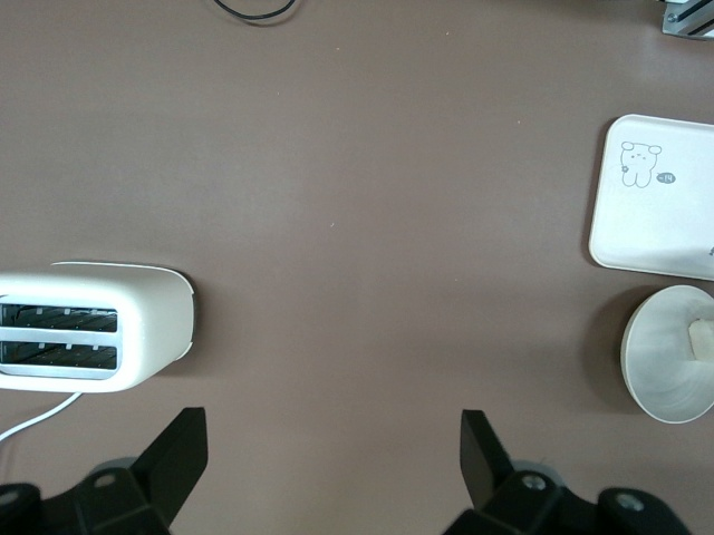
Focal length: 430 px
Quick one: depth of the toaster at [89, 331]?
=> Approximately 48 centimeters.
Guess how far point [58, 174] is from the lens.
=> Approximately 60 centimeters.
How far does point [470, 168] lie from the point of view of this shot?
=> Approximately 62 centimeters.
